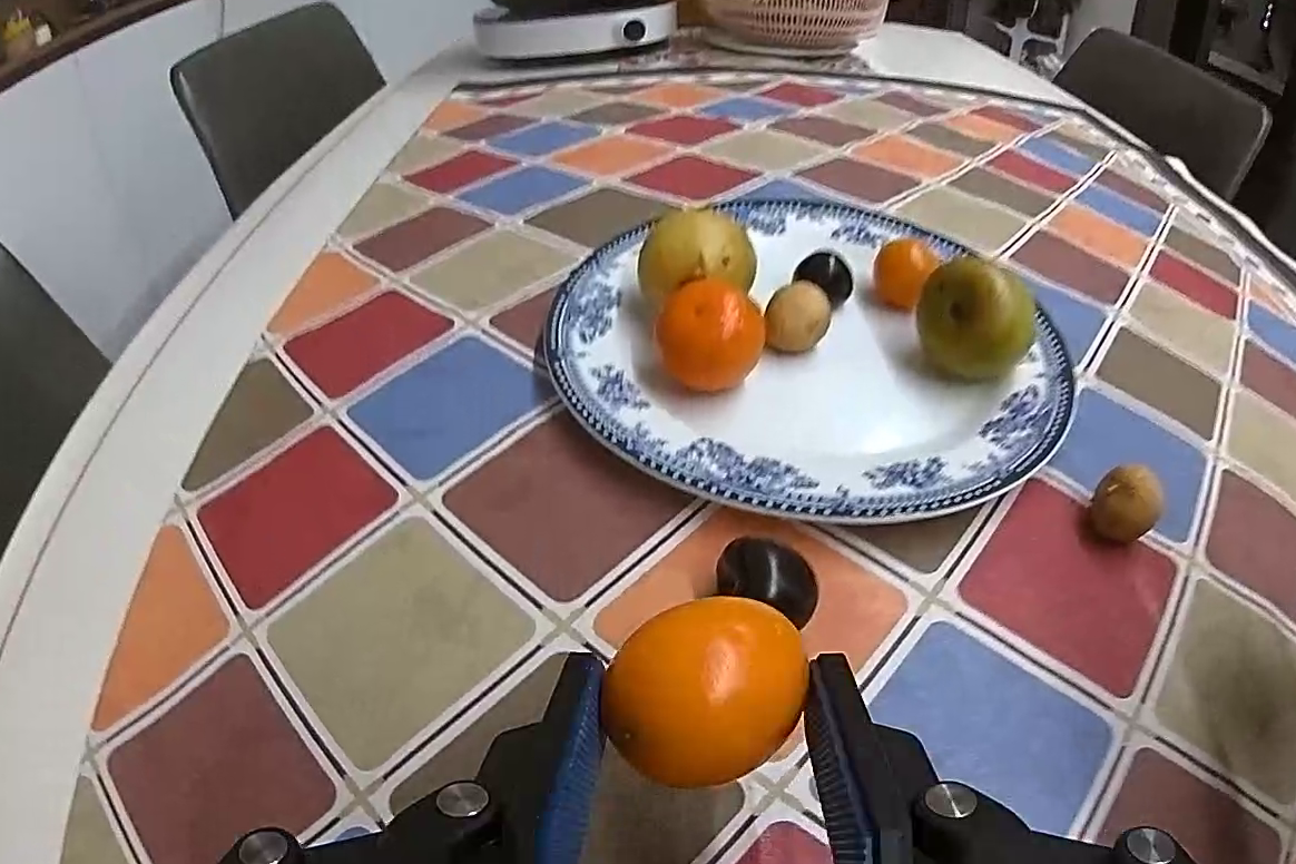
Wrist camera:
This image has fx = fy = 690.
1. With the camera turning rightward, would whatever is at the centre of the current view leave the shot later or earlier than the blue-and-white plate @ (x=852, y=429)?
Earlier.
2. Suppose the smooth orange @ (x=703, y=689) was accidentally set down in the green fruit @ (x=975, y=313)'s spot. To return it, should it go left or right in this view?
Left.
3. Picture this frame reflected across its horizontal center line. On which side of the green fruit @ (x=975, y=313), right or left, does the smooth orange @ (x=703, y=689) land?
Left.
